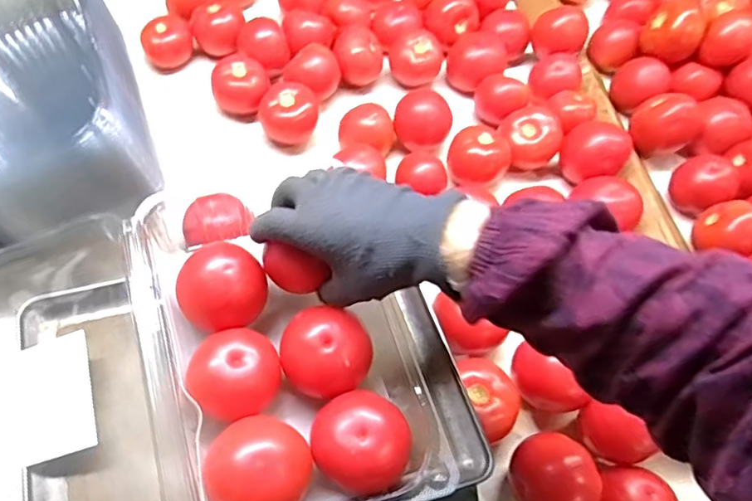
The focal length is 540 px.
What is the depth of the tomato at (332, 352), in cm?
41.3
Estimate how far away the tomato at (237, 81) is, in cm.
71.0
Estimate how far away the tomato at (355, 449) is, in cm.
38.5
